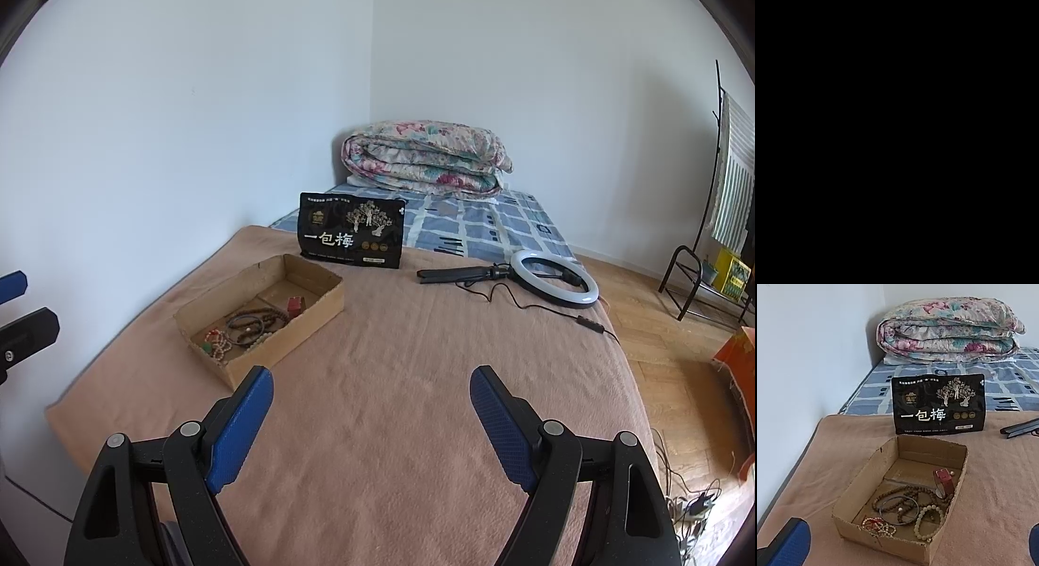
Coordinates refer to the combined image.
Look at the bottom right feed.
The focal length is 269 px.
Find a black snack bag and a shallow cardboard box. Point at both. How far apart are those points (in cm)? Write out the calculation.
Black snack bag: at (939, 405), depth ≈ 66.1 cm
Shallow cardboard box: at (873, 537), depth ≈ 36.7 cm
Difference in the image plane ≈ 26.2 cm
Depth difference = 66.1 - 36.7 = 29.4 cm
Distance = sqrt(difference in the image plane^2 + depth difference^2) = sqrt(26.2^2 + 29.4^2) = 39.4 cm
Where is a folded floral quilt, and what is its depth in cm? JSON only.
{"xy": [949, 331], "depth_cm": 121.8}
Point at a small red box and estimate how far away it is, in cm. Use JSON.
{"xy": [945, 481], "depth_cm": 45.6}
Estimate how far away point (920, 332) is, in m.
1.215
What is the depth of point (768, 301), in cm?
45.9
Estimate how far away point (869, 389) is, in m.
1.055
